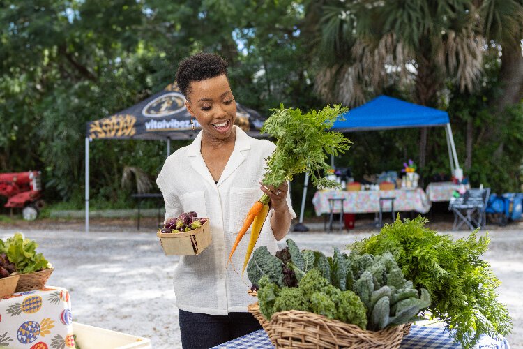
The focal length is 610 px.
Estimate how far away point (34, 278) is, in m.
3.451
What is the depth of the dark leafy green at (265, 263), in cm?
204.7
